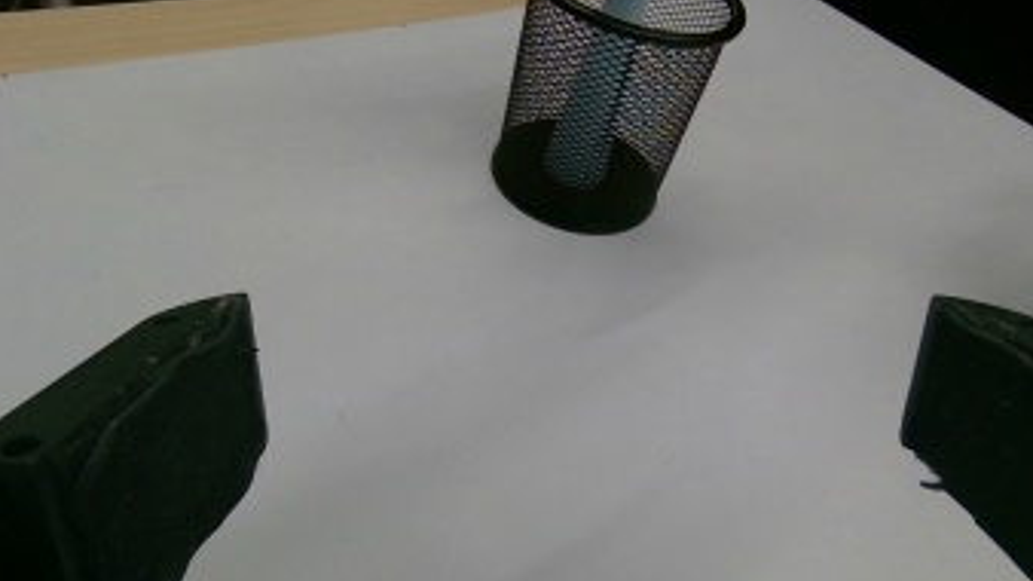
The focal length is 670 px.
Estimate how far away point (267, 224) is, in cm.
26.6
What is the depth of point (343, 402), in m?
0.221
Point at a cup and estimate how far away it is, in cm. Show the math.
Pixel: (673, 90)
Endpoints: (514, 76), (696, 104)
Size in pixels = √((696 − 514)² + (104 − 76)²) = 184 px
Actual size ≈ 7.5 cm
Depth = focal length × actual size ÷ size in pixels = 670 × 7.5 ÷ 184 = 27.3 cm
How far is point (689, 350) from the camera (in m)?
0.270
